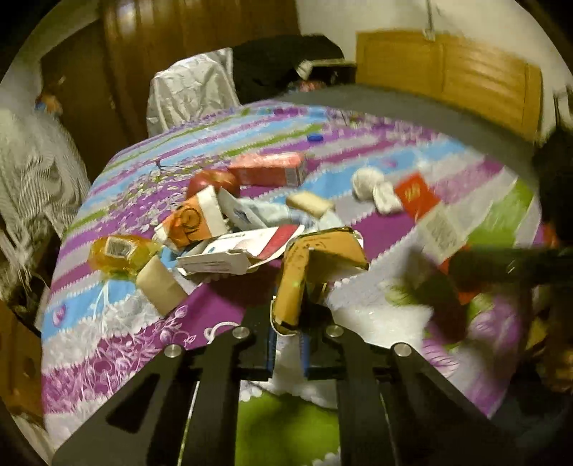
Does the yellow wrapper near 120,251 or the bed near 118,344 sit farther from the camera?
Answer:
the yellow wrapper
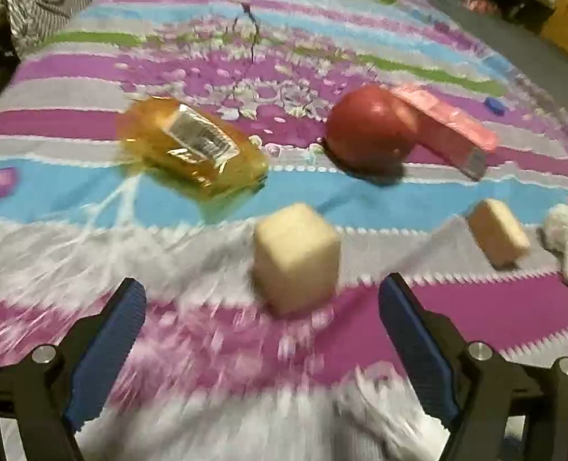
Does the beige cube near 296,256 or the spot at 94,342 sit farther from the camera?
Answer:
the beige cube near 296,256
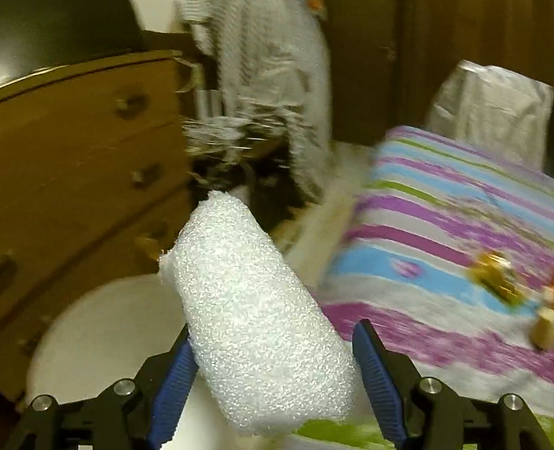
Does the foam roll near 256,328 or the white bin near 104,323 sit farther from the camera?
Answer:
the white bin
